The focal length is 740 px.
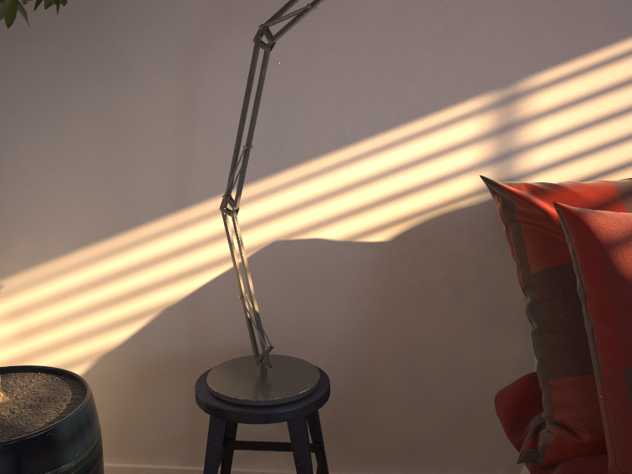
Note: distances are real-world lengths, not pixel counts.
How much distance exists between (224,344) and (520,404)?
82 centimetres

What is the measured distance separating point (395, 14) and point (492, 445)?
122 cm

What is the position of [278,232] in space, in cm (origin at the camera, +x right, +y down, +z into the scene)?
(-10, -1, 202)

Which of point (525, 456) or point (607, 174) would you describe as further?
point (607, 174)

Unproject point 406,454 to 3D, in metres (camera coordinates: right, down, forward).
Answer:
(0.26, 0.63, 2.13)

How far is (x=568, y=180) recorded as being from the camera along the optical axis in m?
1.92

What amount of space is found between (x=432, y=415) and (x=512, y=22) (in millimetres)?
1079

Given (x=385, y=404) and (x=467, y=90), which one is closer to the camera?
(x=467, y=90)

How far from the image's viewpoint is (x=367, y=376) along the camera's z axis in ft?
6.85

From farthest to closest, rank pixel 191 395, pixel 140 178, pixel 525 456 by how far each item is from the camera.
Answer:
1. pixel 191 395
2. pixel 140 178
3. pixel 525 456

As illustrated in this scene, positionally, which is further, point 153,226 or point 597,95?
point 153,226

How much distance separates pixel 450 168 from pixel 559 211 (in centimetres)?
51

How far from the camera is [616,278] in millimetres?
1368

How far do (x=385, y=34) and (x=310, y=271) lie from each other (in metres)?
0.65

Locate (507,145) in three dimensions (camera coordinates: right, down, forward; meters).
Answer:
(0.49, -0.24, 1.91)

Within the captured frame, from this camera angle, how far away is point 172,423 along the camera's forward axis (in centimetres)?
217

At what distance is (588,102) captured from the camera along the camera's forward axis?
187cm

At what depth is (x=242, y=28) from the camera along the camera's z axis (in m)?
1.90

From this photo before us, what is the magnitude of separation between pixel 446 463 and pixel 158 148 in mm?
1209

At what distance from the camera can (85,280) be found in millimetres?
2094

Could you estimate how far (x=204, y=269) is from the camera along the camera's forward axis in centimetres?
206

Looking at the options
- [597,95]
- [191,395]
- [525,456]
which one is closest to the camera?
[525,456]

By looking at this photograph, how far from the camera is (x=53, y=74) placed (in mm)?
1970
